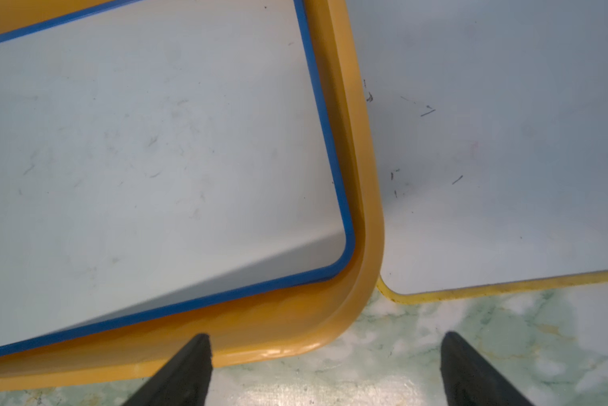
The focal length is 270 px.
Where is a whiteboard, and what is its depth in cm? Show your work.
Position in the image: (132, 179)
Edge pixels: (75, 14), (146, 318)
Size in pixels = √((146 - 75)² + (318 - 14)²) = 312 px
True size ≈ 21.8 cm
Distance = focal length × true size / size in pixels = 270 × 21.8 / 312 = 18.9 cm
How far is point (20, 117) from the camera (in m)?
0.21
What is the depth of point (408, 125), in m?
0.18
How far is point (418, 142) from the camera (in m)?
0.18
